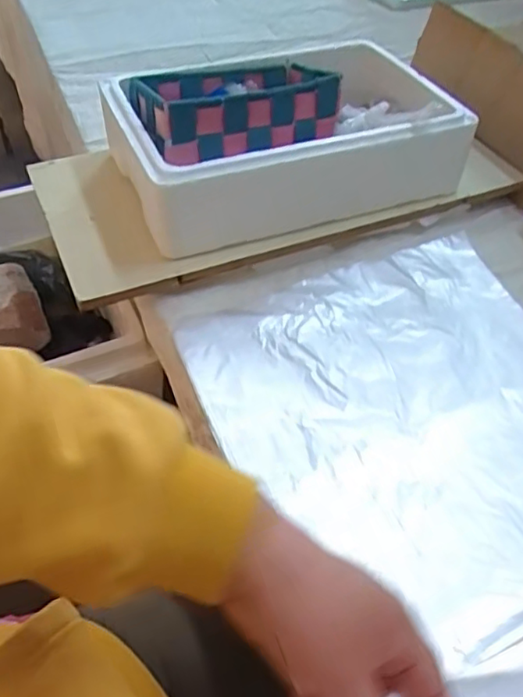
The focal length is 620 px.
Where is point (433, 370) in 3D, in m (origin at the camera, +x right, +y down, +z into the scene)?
(0.141, 0.018, 0.506)

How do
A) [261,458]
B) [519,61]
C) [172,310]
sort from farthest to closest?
[519,61], [172,310], [261,458]

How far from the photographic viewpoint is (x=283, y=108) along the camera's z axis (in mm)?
573

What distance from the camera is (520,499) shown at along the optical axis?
0.43 m

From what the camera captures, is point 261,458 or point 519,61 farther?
point 519,61

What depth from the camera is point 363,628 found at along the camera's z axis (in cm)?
29.5

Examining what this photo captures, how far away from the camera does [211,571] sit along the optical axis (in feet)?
0.98

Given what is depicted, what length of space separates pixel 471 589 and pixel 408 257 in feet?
0.98

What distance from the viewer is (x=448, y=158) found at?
587 mm

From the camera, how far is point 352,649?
296mm

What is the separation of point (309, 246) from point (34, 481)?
1.216ft

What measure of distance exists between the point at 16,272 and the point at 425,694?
1.850ft

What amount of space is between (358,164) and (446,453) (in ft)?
0.88

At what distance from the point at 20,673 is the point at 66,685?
2.6 cm

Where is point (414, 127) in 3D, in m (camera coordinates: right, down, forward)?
(0.139, -0.202, 0.554)

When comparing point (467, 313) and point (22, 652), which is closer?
point (22, 652)

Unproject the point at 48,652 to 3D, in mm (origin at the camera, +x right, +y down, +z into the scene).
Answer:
(-121, 172, 357)

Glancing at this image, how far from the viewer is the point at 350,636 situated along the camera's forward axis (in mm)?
296

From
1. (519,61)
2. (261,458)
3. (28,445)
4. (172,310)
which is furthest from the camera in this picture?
(519,61)

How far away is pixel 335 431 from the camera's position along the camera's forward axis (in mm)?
462

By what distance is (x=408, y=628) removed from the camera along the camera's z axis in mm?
295

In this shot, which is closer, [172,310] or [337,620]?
[337,620]

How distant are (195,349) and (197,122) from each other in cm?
20.6
